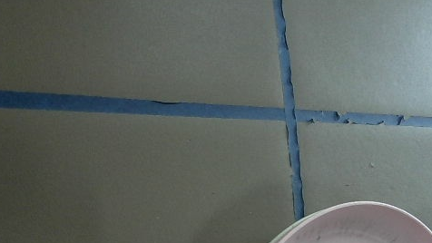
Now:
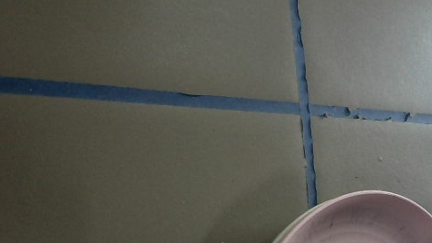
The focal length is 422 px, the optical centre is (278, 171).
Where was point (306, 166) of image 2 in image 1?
[292, 175]
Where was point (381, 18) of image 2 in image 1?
[372, 17]
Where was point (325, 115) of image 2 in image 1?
[312, 120]
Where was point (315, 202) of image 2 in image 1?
[302, 214]
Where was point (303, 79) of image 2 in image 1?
[288, 83]
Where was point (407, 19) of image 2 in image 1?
[399, 17]
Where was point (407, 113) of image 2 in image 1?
[401, 116]
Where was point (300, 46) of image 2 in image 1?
[285, 48]
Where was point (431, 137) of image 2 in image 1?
[426, 141]
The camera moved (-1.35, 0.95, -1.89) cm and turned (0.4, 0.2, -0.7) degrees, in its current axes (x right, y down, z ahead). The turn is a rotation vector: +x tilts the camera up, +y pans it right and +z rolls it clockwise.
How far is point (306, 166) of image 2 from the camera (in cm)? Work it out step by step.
Match in image 1: (292, 175)
Lens distortion: small
Without the rotation = (292, 175) rotated by (-0.4, -0.2, 0.7) degrees = (290, 178)
Parallax in x = 290 - 306 = -16 px
Pixels from centre = 290 - 278 = 12 px
Depth = (focal length * move right - pixels from centre * move ahead) / parallax = (422 * (-1.35) - 12 * (-1.89)) / (-16) = (-569.7 - (-22.68)) / (-16) = -547.02 / (-16) = 34.2 cm
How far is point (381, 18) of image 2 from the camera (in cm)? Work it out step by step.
Match in image 1: (372, 17)
Lens distortion: small
Without the rotation = (372, 17) rotated by (-0.4, -0.2, 0.7) degrees = (372, 22)
Parallax in x = 372 - 381 = -9 px, too small to triangulate
Depth ~ 41.4 cm
